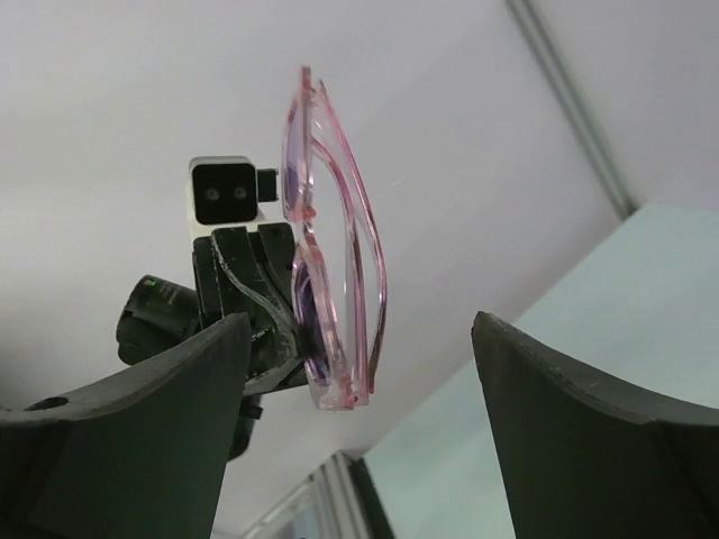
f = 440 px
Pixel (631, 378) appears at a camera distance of 580 millimetres.
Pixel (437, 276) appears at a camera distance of 789 millimetres.
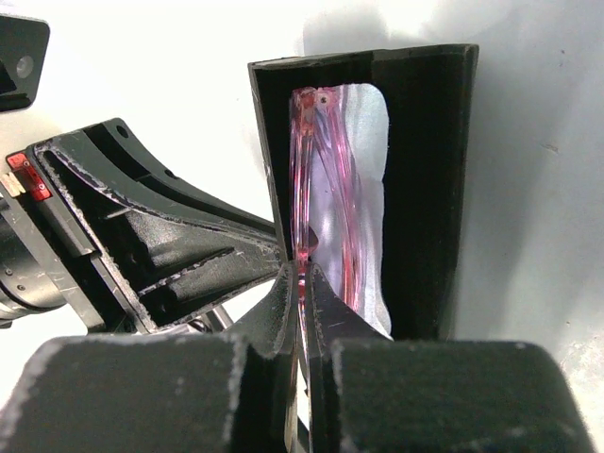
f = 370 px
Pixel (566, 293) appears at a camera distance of 95 millimetres.
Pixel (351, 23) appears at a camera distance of 127 millimetres.
